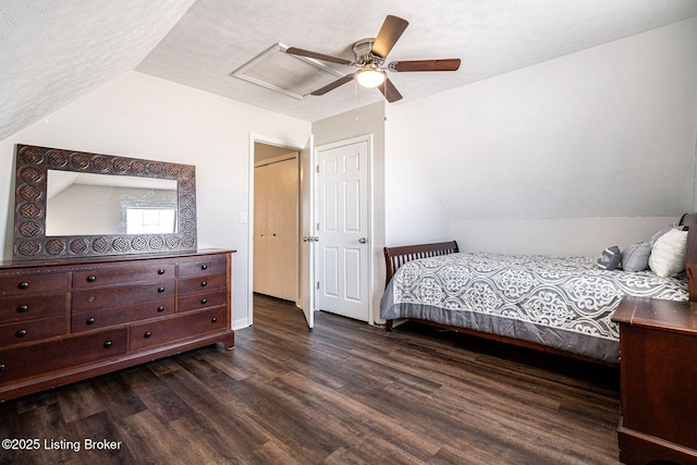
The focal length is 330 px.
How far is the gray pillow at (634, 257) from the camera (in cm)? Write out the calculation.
Opposite edges: (621, 257), (649, 257)
True span ~ 21.7 cm
Span in pixels = 649 - 621 = 28 px
Distance = focal length * true span / span in pixels = 330 * 21.7 / 28 = 255.8 cm
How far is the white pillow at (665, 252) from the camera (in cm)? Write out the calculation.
Opposite edges: (671, 228), (671, 277)
True span ~ 33.6 cm
Span in pixels = 277 - 228 = 49 px
Distance = focal length * true span / span in pixels = 330 * 33.6 / 49 = 226.3 cm
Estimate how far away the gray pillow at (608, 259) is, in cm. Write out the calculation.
Opposite edges: (597, 259), (621, 259)
True span ~ 20.2 cm
Span in pixels = 621 - 597 = 24 px
Distance = focal length * true span / span in pixels = 330 * 20.2 / 24 = 277.8 cm
